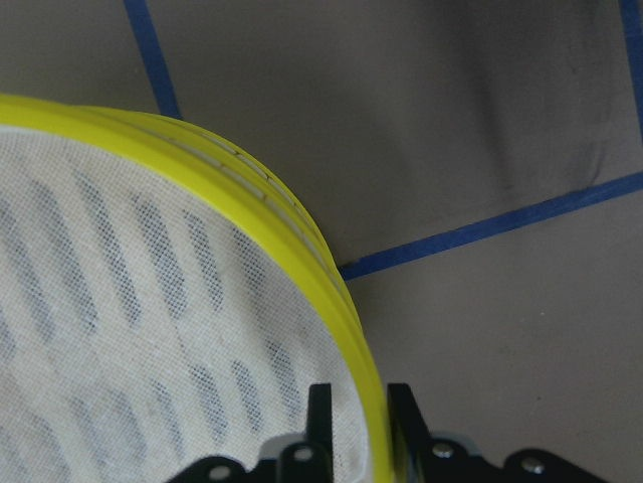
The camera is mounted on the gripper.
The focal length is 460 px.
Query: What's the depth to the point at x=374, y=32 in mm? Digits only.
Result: 231
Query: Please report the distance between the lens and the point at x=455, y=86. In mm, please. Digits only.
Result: 240
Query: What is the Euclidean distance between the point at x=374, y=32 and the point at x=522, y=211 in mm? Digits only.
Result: 124
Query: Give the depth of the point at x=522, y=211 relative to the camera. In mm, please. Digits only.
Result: 255
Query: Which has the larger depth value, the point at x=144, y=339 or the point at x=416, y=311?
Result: point at x=416, y=311
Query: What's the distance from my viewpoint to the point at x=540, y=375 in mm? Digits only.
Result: 273
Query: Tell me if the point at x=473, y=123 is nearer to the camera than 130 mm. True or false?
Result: False
